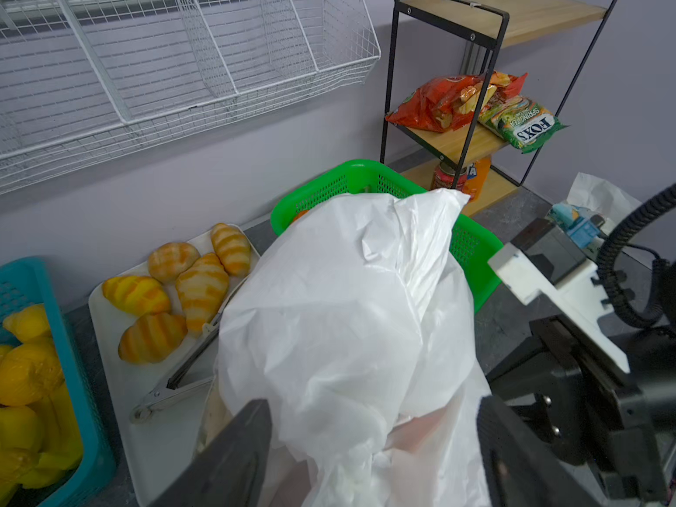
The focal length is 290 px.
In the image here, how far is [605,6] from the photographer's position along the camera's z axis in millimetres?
455

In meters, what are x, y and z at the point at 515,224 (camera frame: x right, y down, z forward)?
(0.400, -0.061, 0.622)

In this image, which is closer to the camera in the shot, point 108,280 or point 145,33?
point 145,33

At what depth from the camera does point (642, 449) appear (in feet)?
0.462

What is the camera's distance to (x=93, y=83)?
1.351 ft

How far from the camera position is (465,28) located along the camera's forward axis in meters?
0.369

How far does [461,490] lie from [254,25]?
22.89 inches

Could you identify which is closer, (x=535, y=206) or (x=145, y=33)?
(x=145, y=33)

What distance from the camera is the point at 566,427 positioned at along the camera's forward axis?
17.6 cm

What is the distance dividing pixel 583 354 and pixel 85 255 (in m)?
0.688

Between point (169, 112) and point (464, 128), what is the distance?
0.477 metres

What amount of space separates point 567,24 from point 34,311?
88.1 cm

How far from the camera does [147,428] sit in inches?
16.69

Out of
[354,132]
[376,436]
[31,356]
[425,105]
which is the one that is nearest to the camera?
[376,436]

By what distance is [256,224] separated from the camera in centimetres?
65.8

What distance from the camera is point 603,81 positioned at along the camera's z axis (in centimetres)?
53.5

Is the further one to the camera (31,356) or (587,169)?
(587,169)

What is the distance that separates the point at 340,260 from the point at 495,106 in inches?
20.09

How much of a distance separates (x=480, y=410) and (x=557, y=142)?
787mm

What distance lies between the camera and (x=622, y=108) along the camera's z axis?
527mm

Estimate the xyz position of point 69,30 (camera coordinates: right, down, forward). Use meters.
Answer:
(-0.309, -0.242, 0.373)

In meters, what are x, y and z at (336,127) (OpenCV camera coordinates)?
(0.001, -0.269, 0.673)

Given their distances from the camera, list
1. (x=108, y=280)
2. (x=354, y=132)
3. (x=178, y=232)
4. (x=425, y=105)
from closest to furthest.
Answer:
(x=425, y=105)
(x=108, y=280)
(x=178, y=232)
(x=354, y=132)
